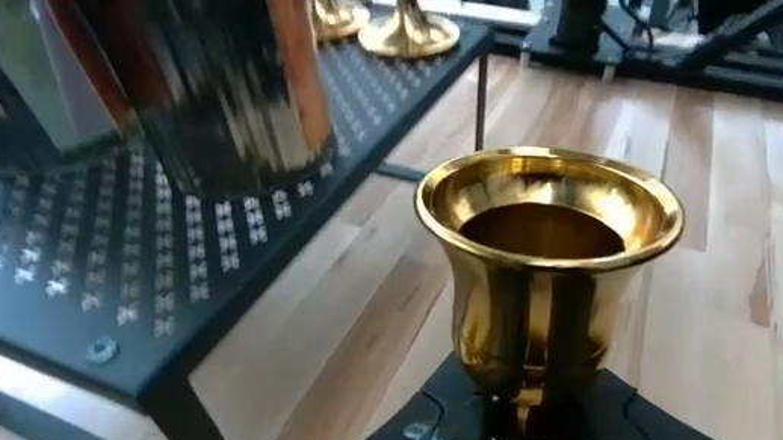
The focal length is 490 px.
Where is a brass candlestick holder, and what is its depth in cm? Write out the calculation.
Location: (411, 35)
Endpoints: (363, 28), (458, 28)
Size in pixels = 458 - 363 = 95 px
Physical size: about 6.6 cm
Depth = focal length * physical size / size in pixels = 490 * 6.6 / 95 = 34.0 cm
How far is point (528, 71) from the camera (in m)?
0.664
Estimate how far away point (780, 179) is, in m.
0.489
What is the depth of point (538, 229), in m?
0.092
